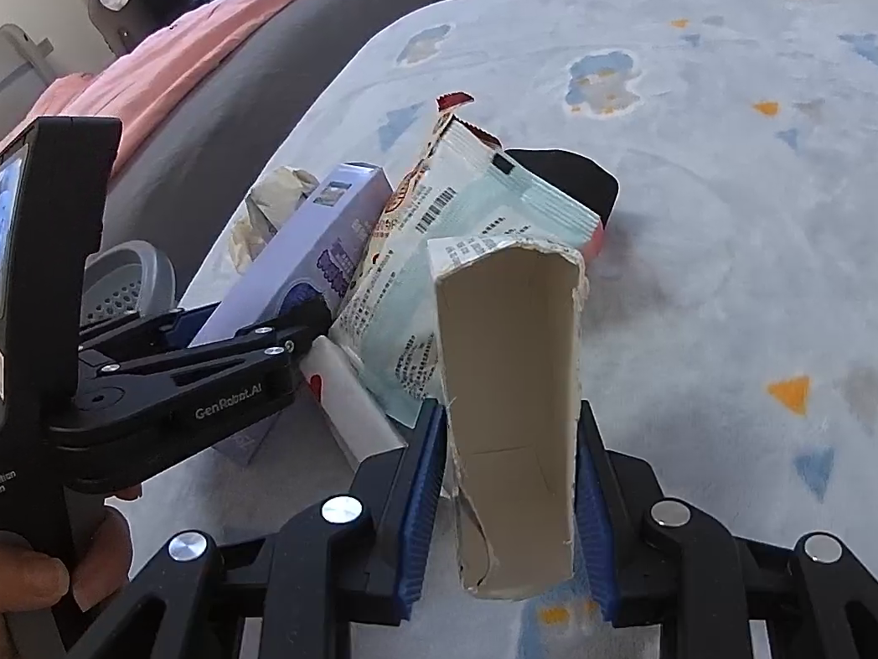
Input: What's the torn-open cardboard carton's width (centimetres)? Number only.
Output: 2.5
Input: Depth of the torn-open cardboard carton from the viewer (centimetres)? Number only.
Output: 9.3
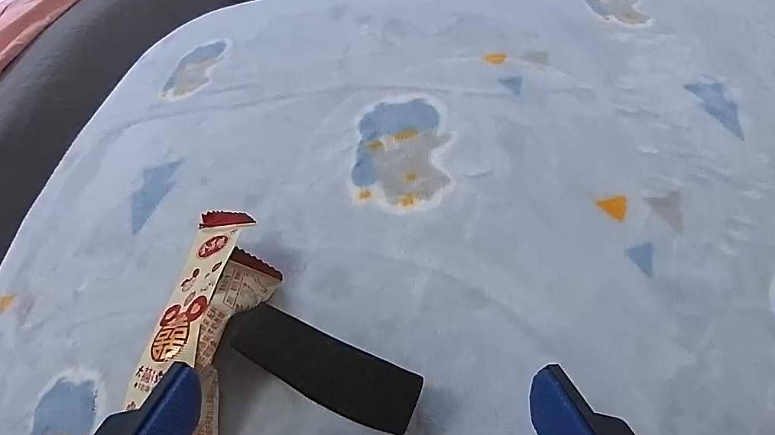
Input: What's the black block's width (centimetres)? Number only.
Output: 2.0
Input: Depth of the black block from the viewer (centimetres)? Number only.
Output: 13.2
